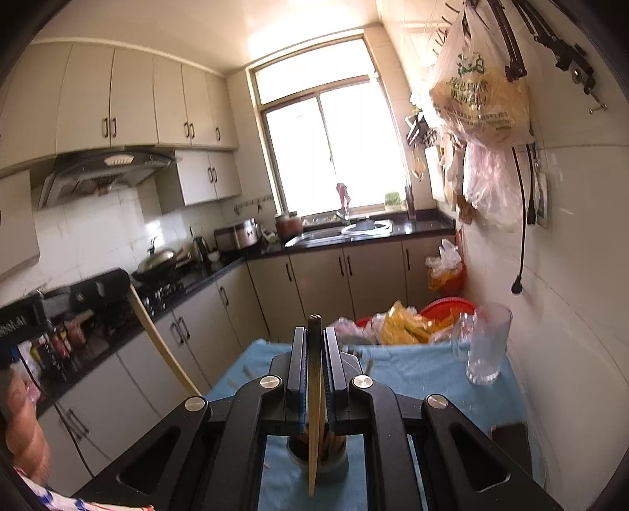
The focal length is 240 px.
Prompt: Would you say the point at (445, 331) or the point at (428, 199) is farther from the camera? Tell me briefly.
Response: The point at (428, 199) is farther.

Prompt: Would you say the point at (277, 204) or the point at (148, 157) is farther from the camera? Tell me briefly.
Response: The point at (277, 204) is farther.

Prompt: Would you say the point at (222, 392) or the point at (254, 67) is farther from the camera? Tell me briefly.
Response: The point at (254, 67) is farther.

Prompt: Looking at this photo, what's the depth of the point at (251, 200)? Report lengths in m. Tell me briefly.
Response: About 2.16 metres from the camera.

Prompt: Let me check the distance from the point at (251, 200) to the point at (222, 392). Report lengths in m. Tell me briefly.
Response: Looks like 1.93 metres.

